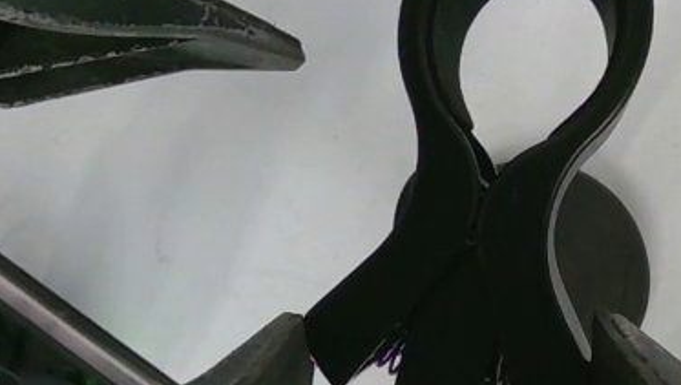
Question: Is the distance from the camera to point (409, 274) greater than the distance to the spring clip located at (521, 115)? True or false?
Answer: False

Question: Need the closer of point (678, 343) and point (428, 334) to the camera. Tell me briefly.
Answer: Of point (678, 343) and point (428, 334), nearest the camera position is point (428, 334).

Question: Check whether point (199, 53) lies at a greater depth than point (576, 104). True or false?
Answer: False

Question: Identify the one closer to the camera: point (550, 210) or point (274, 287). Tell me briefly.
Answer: Between point (550, 210) and point (274, 287), the one closer to the camera is point (550, 210).

